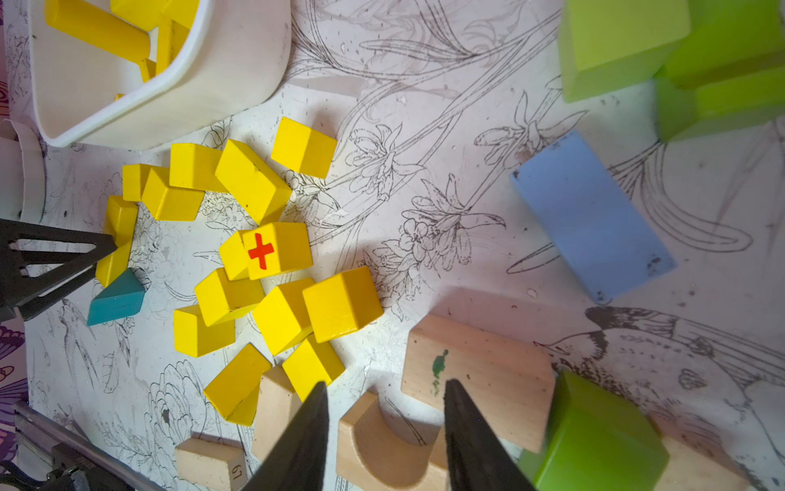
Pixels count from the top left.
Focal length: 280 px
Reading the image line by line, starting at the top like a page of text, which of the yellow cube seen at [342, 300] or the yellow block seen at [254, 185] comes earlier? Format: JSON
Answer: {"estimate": "the yellow block"}
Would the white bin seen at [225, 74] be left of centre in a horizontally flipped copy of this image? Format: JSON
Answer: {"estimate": "no"}
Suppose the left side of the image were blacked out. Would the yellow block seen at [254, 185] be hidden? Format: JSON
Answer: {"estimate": "yes"}
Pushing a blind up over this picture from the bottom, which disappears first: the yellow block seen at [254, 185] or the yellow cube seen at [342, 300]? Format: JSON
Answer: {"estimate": "the yellow cube"}
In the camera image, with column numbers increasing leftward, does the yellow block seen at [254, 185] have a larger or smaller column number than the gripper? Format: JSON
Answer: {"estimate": "larger"}
